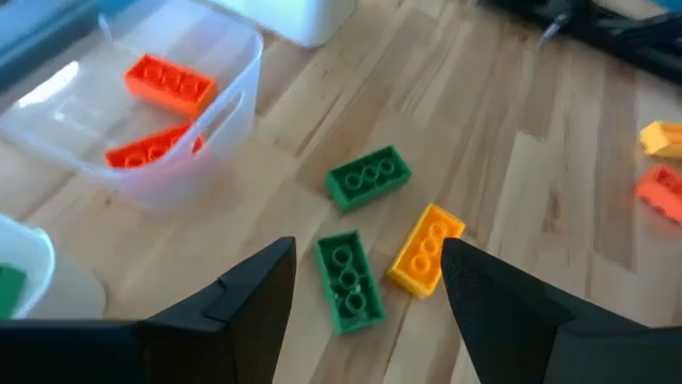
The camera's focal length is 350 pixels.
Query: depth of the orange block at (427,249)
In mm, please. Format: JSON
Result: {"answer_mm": 261}
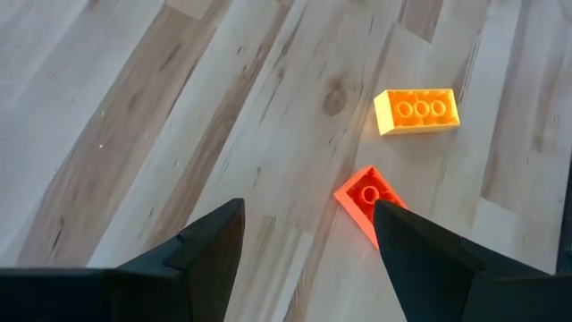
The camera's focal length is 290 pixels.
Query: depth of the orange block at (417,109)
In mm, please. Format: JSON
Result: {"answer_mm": 236}
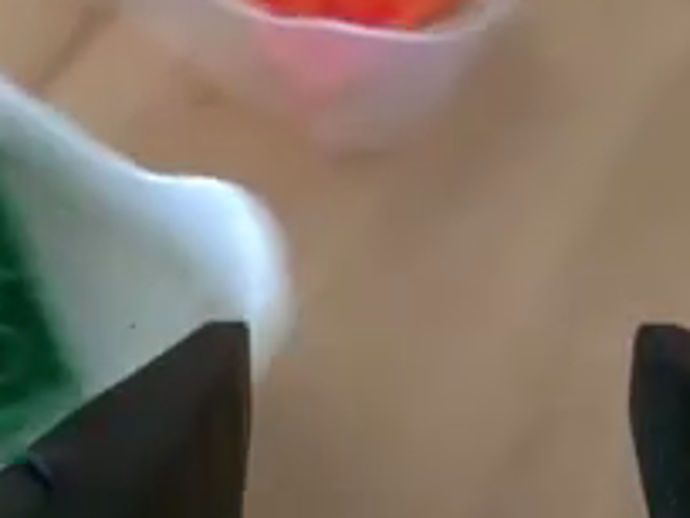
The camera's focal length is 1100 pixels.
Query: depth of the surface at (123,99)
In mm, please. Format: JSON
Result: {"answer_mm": 292}
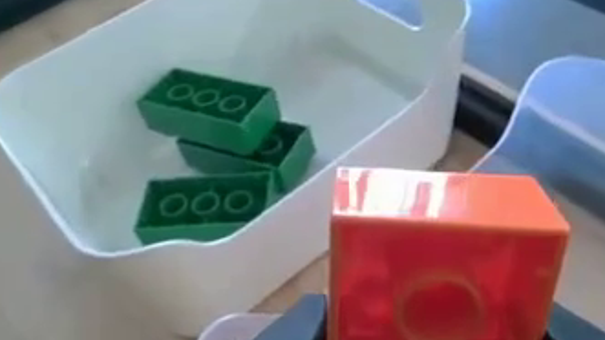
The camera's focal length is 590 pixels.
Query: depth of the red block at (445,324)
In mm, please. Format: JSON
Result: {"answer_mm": 77}
